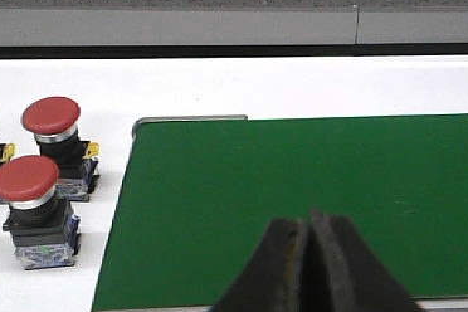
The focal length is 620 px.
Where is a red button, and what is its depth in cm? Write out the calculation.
Pixel: (53, 115)
Endpoints: (23, 116), (78, 116)
Apparent size = 78 - 23 = 55 px
Actual size ~ 3.6 cm
Depth = focal length * actual size / apparent size = 620 * 3.6 / 55 = 40.6 cm
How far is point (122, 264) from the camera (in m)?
0.340
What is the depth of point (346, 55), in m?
0.624
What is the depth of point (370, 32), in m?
0.608
